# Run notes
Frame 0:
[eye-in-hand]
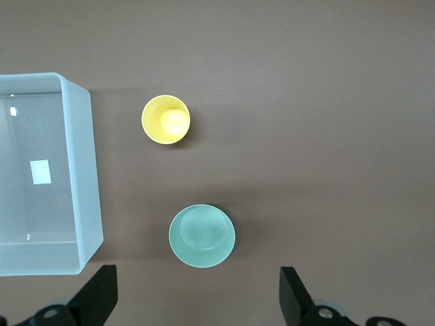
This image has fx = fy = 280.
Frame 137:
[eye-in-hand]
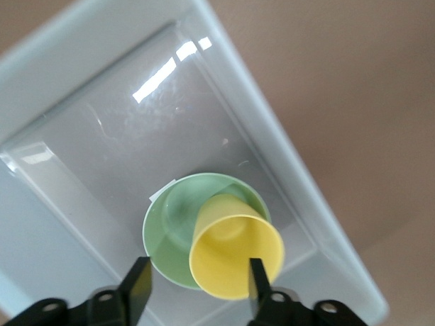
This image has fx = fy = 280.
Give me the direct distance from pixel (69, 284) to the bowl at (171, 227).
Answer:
Roughly 134 mm in a straight line.
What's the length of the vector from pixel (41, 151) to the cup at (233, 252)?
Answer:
Around 214 mm.
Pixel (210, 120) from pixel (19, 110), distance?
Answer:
Approximately 163 mm.
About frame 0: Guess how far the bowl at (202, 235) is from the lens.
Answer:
Close to 535 mm.
